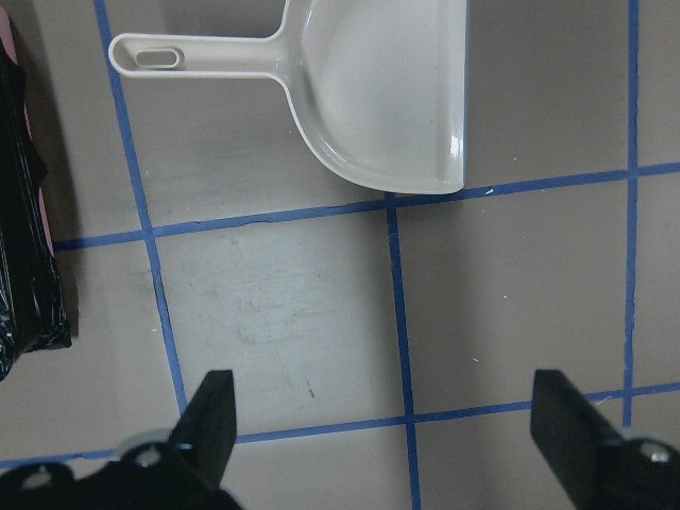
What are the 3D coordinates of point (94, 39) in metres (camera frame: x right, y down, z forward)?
(-0.228, -0.192, 0.443)

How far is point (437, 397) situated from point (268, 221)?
26.0cm

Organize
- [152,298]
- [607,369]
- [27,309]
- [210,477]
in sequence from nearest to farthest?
[210,477] → [27,309] → [152,298] → [607,369]

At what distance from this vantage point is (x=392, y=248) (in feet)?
1.630

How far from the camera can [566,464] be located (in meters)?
0.121

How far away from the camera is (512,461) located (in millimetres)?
556

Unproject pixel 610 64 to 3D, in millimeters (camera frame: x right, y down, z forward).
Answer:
(245, -178, 464)

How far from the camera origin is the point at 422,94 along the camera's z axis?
1.512ft

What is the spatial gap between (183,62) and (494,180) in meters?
0.299

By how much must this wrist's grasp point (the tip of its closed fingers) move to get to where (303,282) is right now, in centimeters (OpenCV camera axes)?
(-5.7, -1.0, 34.2)

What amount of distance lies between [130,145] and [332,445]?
372mm

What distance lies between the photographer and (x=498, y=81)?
46.5 cm

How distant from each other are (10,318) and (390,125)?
36.4 cm

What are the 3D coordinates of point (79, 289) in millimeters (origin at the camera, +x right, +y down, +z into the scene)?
(-269, 36, 495)

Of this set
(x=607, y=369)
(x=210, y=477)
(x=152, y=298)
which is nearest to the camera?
(x=210, y=477)

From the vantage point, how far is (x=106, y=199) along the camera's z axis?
476 millimetres

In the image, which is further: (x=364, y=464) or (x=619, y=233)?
(x=364, y=464)

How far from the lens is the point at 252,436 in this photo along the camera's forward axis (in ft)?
1.766

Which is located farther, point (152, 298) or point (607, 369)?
point (607, 369)

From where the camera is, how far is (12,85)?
424 mm

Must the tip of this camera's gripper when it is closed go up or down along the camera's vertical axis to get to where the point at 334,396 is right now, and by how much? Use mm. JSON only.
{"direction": "down", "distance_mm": 114}

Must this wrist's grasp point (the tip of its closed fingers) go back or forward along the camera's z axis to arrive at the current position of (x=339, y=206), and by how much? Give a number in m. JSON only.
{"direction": "forward", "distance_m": 0.325}

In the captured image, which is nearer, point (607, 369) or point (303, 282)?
point (303, 282)

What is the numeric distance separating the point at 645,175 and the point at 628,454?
0.473 metres

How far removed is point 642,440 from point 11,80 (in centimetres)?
51.0

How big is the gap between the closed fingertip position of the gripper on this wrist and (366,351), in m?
0.367

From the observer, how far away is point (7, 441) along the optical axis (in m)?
0.531
